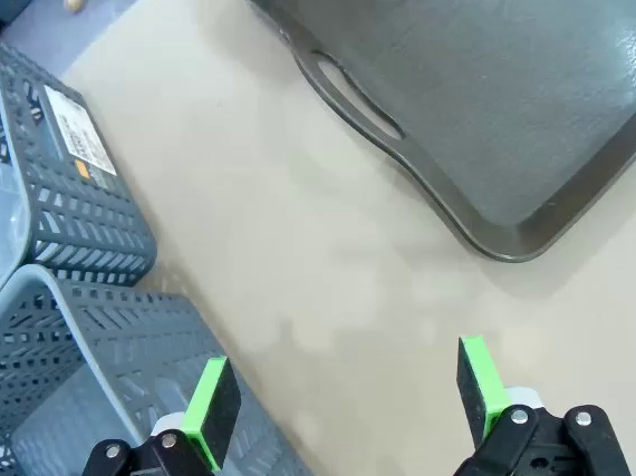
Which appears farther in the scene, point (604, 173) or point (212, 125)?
point (212, 125)

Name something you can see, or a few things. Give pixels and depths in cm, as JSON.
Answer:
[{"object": "grey woven-look plastic baskets", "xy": [70, 204], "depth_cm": 19.5}]

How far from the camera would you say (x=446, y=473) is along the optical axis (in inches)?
8.72

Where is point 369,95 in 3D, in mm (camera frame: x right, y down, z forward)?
(34, -93, 252)

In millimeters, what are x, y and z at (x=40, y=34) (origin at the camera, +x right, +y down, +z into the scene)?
(-1514, -1136, 1652)

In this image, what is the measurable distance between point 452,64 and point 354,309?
17.3 cm

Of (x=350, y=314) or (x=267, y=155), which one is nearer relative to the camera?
(x=350, y=314)

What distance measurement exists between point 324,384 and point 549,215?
0.172 m

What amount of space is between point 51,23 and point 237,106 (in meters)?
2.215

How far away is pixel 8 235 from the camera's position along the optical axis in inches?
9.04

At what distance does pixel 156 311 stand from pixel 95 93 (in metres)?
0.225

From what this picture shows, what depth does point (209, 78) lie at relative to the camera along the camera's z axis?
285 mm

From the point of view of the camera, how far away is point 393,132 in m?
0.247

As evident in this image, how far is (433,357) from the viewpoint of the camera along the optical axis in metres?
0.233

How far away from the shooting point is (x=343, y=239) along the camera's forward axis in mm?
252

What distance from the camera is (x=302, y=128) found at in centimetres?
26.5

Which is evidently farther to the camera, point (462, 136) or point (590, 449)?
point (462, 136)

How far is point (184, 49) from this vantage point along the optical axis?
29.4 centimetres
